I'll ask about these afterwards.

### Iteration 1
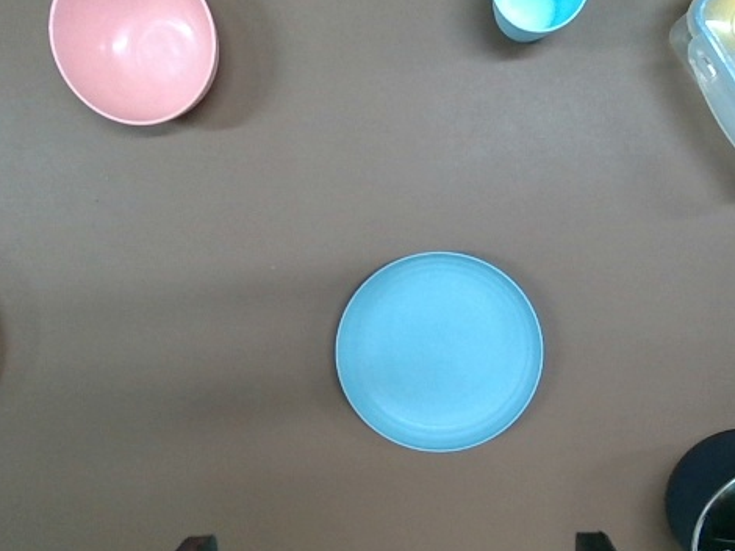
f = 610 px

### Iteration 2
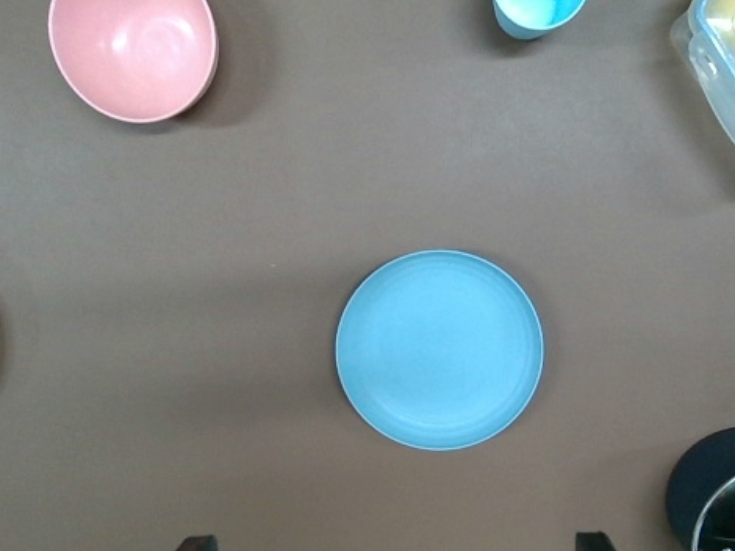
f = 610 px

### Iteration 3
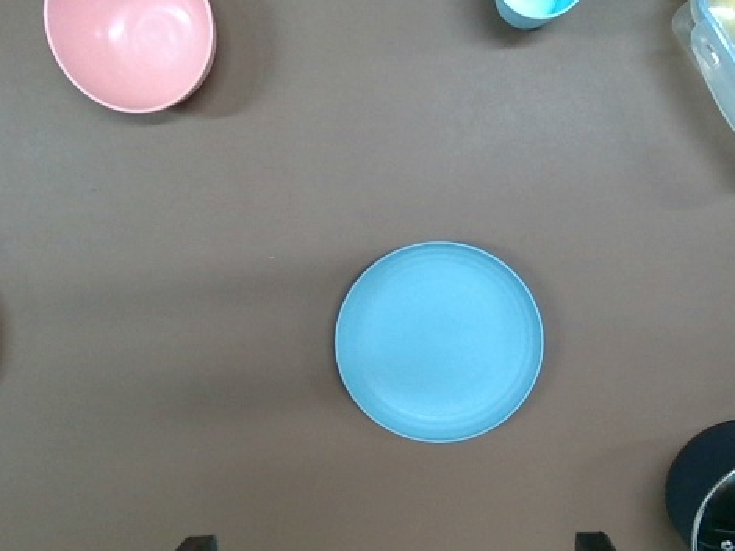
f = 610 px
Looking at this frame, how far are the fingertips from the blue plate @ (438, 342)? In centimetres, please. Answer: Approx. 43.6 centimeters
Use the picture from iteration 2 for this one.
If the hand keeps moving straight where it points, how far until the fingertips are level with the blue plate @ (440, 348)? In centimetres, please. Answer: Approx. 43.7 centimeters
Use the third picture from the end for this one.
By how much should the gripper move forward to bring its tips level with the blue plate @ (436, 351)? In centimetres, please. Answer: Approx. 43.7 centimeters
